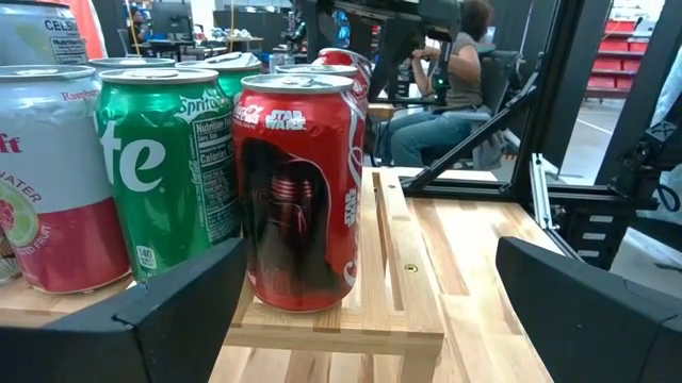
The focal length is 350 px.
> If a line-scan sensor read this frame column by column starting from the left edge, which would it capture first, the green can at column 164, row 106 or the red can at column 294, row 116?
The green can
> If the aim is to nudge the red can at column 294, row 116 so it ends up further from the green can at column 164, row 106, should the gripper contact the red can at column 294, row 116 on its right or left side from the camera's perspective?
Left
